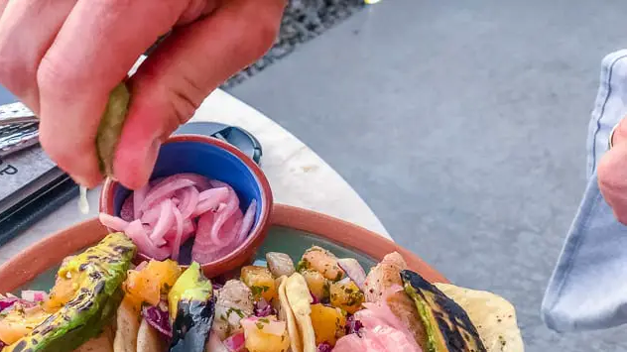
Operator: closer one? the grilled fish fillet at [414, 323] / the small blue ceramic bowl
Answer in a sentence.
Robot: The grilled fish fillet is the nearer one.
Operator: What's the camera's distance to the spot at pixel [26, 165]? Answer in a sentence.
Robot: The spot at pixel [26, 165] sits about 62.9 cm away.
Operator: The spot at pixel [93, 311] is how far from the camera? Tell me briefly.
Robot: About 47.8 cm from the camera.
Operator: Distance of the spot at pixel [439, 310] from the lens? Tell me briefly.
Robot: 49.4 cm or so.
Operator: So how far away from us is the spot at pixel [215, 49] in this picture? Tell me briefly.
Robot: Around 43.2 cm.
